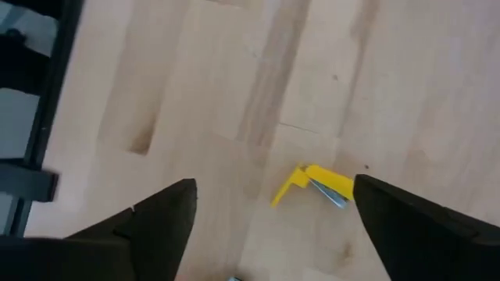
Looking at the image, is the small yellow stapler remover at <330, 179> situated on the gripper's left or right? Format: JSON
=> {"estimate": "right"}
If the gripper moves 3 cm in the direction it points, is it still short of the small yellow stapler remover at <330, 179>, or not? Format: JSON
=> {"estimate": true}
